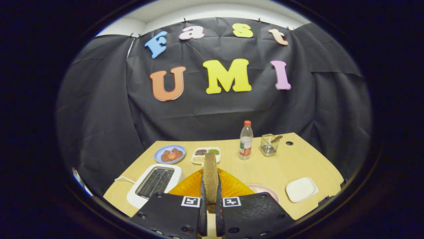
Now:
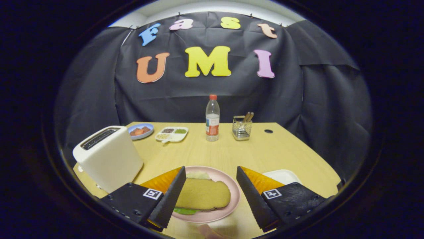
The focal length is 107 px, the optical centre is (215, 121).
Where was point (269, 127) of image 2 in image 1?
[289, 139]
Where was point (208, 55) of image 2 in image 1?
[227, 69]
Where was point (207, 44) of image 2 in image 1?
[224, 57]
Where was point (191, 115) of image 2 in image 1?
[217, 131]
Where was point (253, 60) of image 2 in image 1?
[271, 72]
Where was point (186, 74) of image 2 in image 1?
[208, 91]
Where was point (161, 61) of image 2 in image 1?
[178, 77]
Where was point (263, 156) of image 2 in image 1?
[288, 169]
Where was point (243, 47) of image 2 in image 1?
[260, 59]
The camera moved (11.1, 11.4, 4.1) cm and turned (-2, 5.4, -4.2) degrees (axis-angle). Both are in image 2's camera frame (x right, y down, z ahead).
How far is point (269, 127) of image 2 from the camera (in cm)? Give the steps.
Match in image 1: (289, 139)
Lens distortion: too large to triangulate
Estimated depth ≈ 64.5 cm
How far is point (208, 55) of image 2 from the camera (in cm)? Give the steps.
Match in image 1: (227, 69)
Lens distortion: too large to triangulate
Estimated depth ≈ 67.0 cm
